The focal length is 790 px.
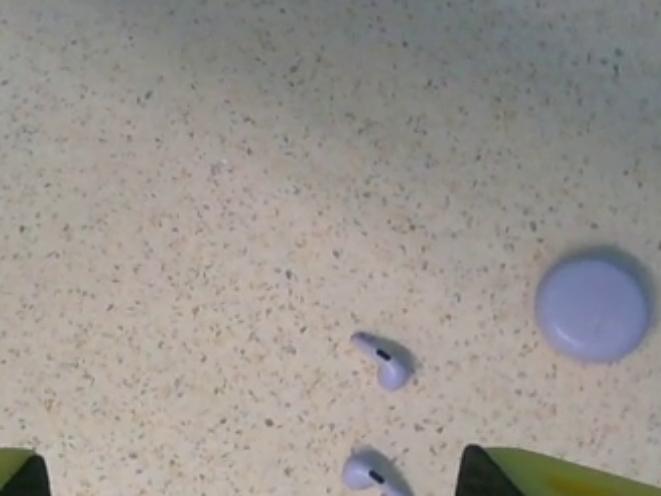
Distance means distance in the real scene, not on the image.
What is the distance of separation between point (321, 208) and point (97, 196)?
0.127 meters

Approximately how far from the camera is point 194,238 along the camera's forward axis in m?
0.420

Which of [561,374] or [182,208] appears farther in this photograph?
[182,208]

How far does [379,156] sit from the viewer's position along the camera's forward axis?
1.383 feet

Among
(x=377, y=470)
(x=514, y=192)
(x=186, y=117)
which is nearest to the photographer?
(x=377, y=470)

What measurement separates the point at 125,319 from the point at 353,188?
0.455 ft

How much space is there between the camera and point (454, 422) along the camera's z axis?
1.256 ft

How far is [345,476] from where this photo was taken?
0.373 meters

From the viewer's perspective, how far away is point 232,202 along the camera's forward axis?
423mm

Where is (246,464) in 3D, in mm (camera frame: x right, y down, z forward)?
(-41, 104, 386)

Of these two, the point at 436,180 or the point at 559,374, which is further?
the point at 436,180

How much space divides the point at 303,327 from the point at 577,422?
13.3cm

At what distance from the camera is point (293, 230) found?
416 millimetres

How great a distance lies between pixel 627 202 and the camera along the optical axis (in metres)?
0.403

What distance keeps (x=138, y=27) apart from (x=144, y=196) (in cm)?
11.0

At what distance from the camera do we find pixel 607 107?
16.40 inches

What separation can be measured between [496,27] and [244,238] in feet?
0.588

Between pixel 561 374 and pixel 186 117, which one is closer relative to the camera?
pixel 561 374

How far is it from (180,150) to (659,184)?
24.7cm

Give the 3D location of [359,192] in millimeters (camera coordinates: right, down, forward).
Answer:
(14, -30, 418)

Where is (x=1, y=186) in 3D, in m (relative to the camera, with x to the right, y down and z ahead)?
(-0.192, -0.036, 0.440)

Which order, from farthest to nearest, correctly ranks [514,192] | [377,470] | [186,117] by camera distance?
[186,117]
[514,192]
[377,470]

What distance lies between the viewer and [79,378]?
406mm
